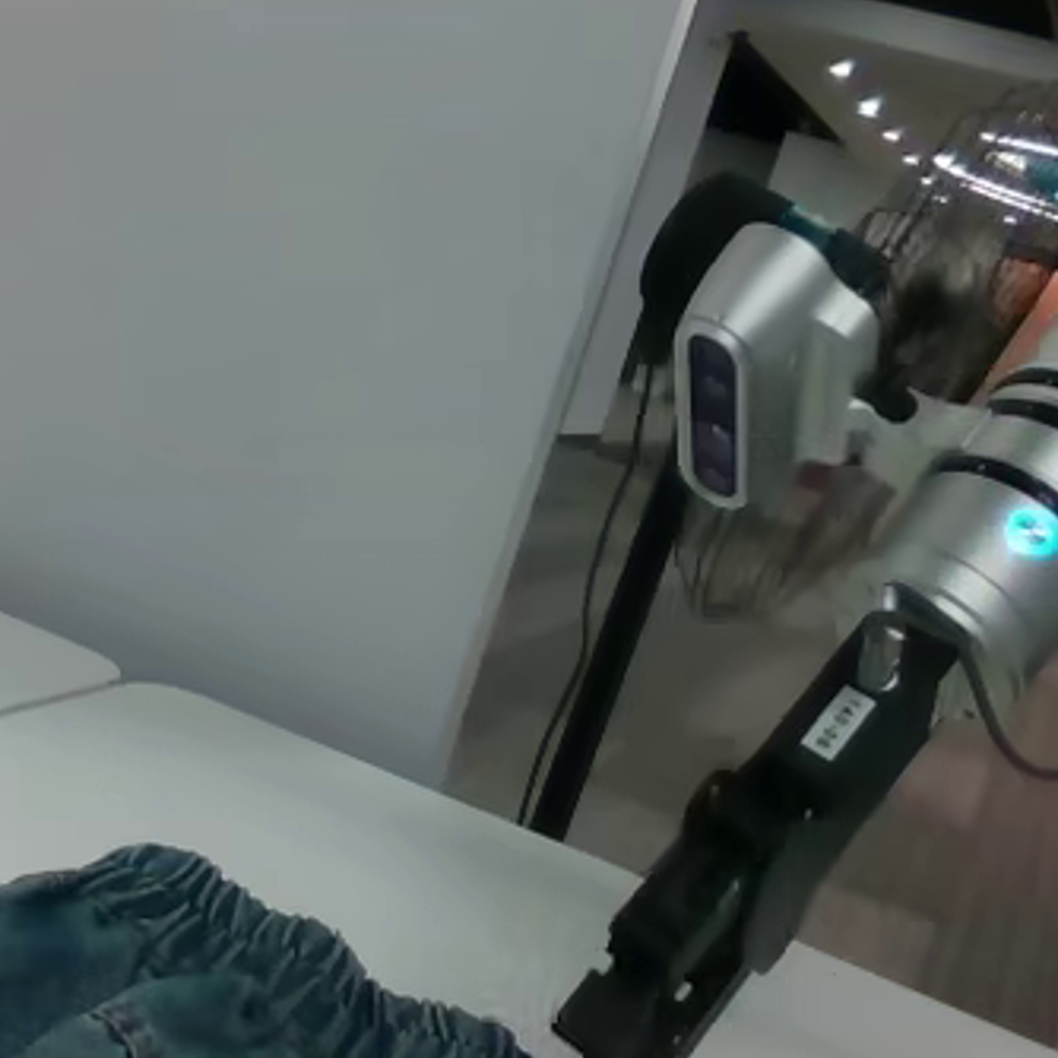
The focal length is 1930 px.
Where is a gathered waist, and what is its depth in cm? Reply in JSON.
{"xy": [312, 1024], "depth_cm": 47.9}
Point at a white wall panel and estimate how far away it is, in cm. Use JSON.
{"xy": [220, 223], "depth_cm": 92.4}
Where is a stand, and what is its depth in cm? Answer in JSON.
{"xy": [619, 638], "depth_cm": 172.5}
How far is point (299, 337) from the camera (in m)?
0.914
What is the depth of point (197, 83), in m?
0.922
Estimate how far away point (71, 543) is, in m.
0.965
